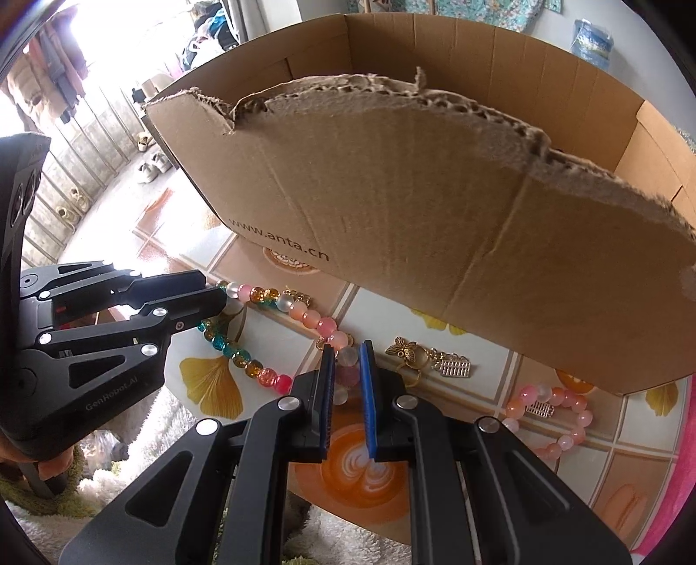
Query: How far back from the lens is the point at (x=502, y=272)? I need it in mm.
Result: 76 millimetres.
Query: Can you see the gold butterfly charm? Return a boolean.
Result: true
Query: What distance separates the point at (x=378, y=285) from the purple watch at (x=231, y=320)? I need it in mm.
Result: This image doesn't seem to have a purple watch in it.
